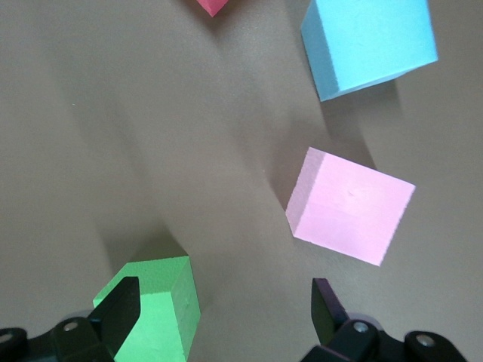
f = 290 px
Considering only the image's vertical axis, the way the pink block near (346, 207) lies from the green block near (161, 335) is up.
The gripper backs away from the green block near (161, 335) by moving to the right.
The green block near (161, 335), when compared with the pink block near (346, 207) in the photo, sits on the left.
